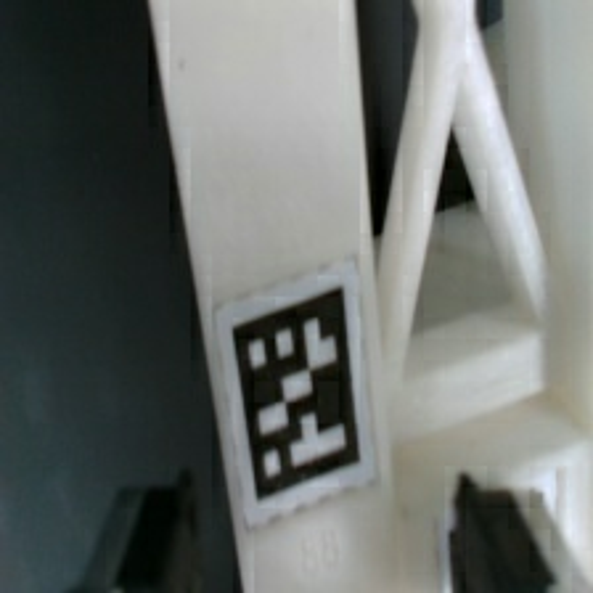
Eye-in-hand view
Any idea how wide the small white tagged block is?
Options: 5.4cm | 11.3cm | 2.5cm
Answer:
2.5cm
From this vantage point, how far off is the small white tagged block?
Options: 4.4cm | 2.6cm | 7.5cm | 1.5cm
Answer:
7.5cm
